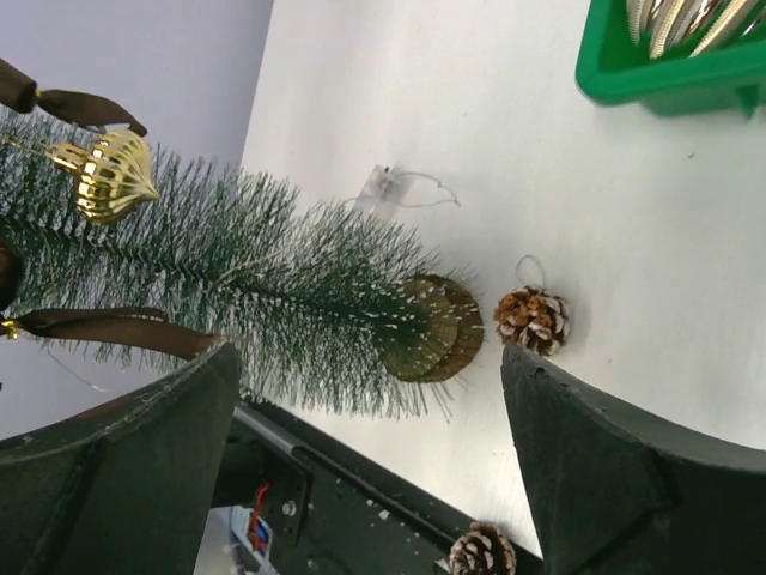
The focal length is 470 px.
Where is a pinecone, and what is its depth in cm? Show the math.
Position in the image: (530, 316)
Opposite edges: (498, 306), (568, 331)
Span in pixels = √((568 - 498)² + (331 - 306)²) = 74 px
True span ≈ 4.0 cm
Distance = focal length × true span / span in pixels = 470 × 4.0 / 74 = 25.4 cm
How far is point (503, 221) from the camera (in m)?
0.321
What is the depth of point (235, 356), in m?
0.143
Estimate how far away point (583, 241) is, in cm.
27.4
